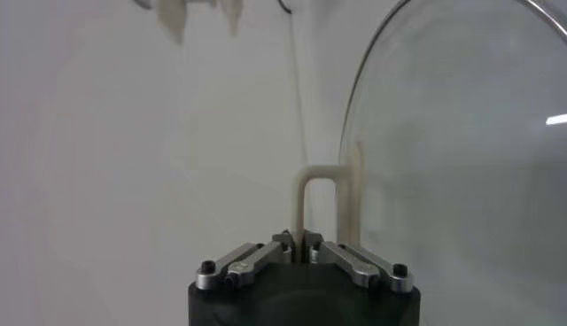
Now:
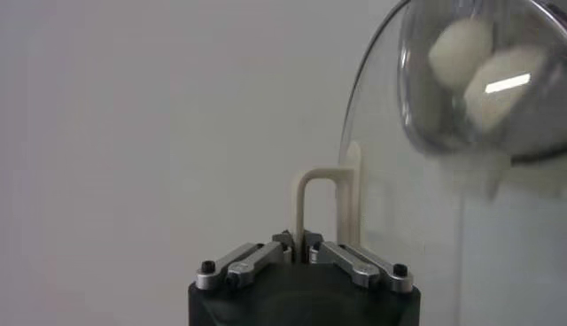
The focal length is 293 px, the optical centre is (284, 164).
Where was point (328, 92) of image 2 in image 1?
[146, 17]
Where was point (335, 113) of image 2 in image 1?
[158, 38]
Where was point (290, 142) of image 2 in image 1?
[115, 75]
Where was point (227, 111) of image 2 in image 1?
[39, 51]
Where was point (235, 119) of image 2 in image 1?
[50, 59]
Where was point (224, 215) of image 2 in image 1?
[59, 163]
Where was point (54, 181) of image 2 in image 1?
out of view
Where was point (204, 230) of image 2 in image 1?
[39, 184]
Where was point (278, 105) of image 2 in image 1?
[96, 38]
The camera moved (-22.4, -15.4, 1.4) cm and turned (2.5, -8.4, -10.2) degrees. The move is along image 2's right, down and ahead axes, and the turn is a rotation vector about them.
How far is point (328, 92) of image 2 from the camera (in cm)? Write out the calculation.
Match in image 1: (146, 17)
Lens distortion: small
With the camera's turn undone = (146, 17) rotated by (-2.5, 8.4, 10.2) degrees = (222, 22)
Shift in x = 222 - 328 = -106 px
Pixels from centre = 222 - 284 = -62 px
Depth = (focal length * move right - pixels from centre * move ahead) / shift = (293 * (-22.4) - (-62) * 1.4) / (-106) = (-6563.2 - (-86.8)) / (-106) = -6476.4 / (-106) = 61.1 cm
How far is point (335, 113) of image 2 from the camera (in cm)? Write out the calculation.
Match in image 1: (158, 38)
Lens distortion: small
With the camera's turn undone = (158, 38) rotated by (-2.5, 8.4, 10.2) degrees = (229, 43)
Shift in x = 229 - 335 = -106 px
Pixels from centre = 229 - 284 = -55 px
Depth = (focal length * move right - pixels from centre * move ahead) / shift = (293 * (-22.4) - (-55) * 1.4) / (-106) = (-6563.2 - (-77)) / (-106) = -6486.2 / (-106) = 61.2 cm
